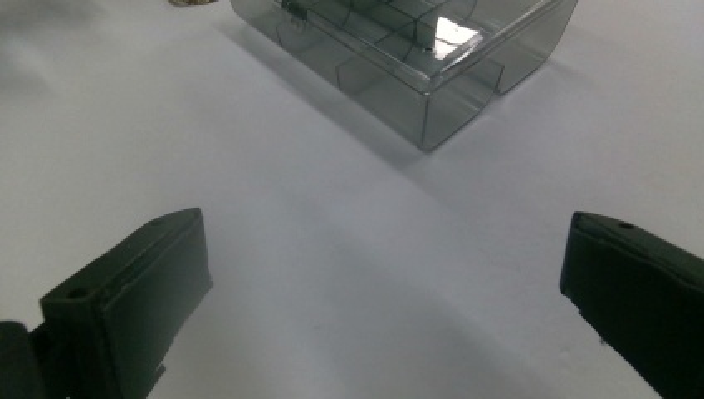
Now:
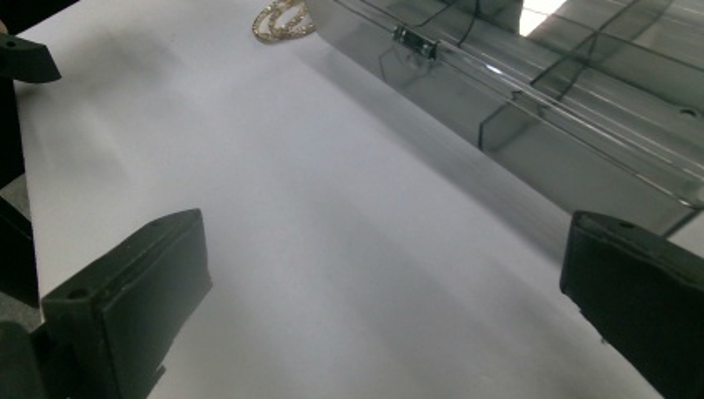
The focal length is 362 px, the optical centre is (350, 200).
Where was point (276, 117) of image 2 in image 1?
[181, 54]
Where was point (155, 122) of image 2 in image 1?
[75, 54]
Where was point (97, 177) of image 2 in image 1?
[16, 90]
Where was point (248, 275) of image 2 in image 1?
[148, 149]
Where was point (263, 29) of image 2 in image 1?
out of view
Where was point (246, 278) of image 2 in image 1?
[147, 151]
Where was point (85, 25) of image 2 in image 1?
out of view
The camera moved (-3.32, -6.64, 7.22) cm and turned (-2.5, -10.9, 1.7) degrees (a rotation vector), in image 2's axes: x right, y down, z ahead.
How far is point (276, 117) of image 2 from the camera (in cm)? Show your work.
In image 1: (181, 54)
Lens distortion: small
With the camera's turn undone = (181, 54) rotated by (2.5, 10.9, -1.7) degrees = (253, 50)
Parallax in y = 50 − 117 = -67 px
Pixels from centre = 50 − 200 = -150 px
Depth = (focal length × move down − pixels from centre × move ahead) / parallax = (362 × (-6.64) − (-150) × 7.22) / (-67) = (-2403.68 − (-1083)) / (-67) = -1320.68 / (-67) = 19.7 cm
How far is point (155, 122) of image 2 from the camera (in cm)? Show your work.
In image 1: (75, 54)
Lens distortion: small
With the camera's turn undone = (75, 54) rotated by (2.5, 10.9, -1.7) degrees = (164, 60)
Parallax in y = 60 − 122 = -62 px
Pixels from centre = 60 − 200 = -140 px
Depth = (focal length × move down − pixels from centre × move ahead) / parallax = (362 × (-6.64) − (-140) × 7.22) / (-62) = (-2403.68 − (-1010.8)) / (-62) = -1392.88 / (-62) = 22.5 cm
